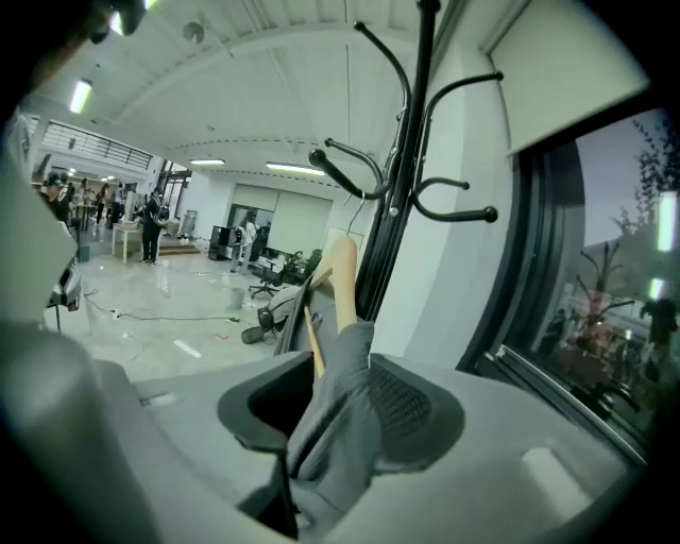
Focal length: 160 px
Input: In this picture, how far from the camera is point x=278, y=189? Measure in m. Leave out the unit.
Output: 4.122
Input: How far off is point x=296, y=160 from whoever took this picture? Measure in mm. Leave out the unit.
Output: 2762
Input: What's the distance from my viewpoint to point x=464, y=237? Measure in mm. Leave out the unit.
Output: 382
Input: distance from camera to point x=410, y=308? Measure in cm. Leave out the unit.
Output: 48.9
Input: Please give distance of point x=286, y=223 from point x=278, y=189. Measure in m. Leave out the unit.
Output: 1.023
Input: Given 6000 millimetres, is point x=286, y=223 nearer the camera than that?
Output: Yes
